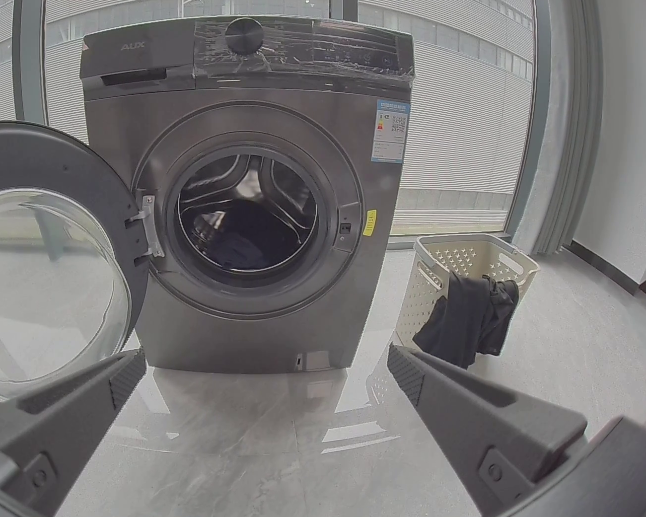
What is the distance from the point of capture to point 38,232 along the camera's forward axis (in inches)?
7.63

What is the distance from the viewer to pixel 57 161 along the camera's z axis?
7.86 inches

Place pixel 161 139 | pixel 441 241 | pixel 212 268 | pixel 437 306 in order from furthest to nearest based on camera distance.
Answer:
1. pixel 441 241
2. pixel 437 306
3. pixel 212 268
4. pixel 161 139

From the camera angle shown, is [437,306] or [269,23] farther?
[437,306]

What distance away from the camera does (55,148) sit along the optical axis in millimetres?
192

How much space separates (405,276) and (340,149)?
3.146 ft

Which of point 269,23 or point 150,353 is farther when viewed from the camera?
point 150,353

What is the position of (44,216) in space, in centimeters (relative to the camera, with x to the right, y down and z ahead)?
(-33.9, -4.0, 19.7)

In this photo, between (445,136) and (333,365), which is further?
(445,136)

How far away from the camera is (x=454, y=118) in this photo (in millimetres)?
1255

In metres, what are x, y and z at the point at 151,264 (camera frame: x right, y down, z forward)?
(-0.350, 0.022, 0.456)

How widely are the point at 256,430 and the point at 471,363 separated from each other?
23.13 inches

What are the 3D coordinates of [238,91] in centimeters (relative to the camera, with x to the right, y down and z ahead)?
(-12.3, -25.9, 33.1)

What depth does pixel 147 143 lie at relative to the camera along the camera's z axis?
1.099ft

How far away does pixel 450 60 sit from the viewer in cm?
107.9

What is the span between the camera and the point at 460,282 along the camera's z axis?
604 mm

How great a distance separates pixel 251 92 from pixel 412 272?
0.687 m

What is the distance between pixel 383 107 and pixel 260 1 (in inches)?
36.46

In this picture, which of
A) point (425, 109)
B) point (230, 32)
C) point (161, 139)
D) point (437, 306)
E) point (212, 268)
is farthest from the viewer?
point (425, 109)

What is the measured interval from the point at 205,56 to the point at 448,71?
1.360 metres

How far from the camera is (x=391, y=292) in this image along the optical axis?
1.146m

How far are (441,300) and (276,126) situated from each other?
1.892ft

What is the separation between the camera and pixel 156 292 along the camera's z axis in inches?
19.21
